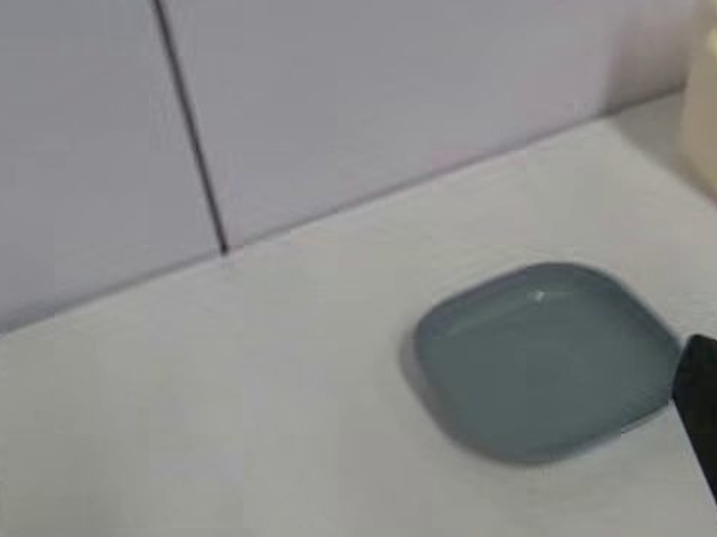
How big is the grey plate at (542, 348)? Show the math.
Physical size ≈ 13.4 cm
Opposite edges: (437, 406), (652, 315)
Apparent size = √((652 - 437)² + (406 - 315)²) = 233 px
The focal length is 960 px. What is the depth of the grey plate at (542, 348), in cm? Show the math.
Distance = focal length × physical size / apparent size = 960 × 13.4 / 233 = 55.2 cm
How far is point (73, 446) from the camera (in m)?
0.59
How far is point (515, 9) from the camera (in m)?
0.62
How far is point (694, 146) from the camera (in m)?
0.63
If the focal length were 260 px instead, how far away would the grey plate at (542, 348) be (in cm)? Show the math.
Distance = focal length × physical size / apparent size = 260 × 13.4 / 233 = 15.0 cm
